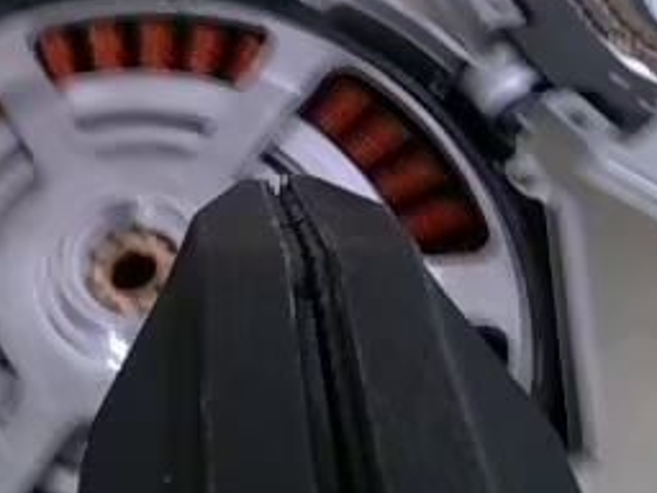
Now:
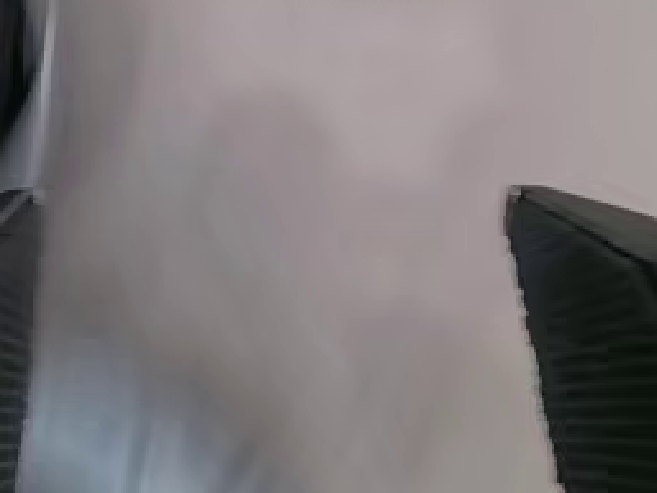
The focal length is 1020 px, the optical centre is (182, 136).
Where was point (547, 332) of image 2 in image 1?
on the gripper
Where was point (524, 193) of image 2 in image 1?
on the gripper
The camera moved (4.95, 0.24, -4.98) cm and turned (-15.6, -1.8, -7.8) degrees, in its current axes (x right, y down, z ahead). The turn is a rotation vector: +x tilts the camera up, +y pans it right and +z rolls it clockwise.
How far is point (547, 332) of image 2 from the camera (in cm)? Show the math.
In image 1: it moves with the camera, so can't triangulate
Depth: about 9.4 cm
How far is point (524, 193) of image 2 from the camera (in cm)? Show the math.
In image 1: it moves with the camera, so can't triangulate
Depth: about 10.0 cm
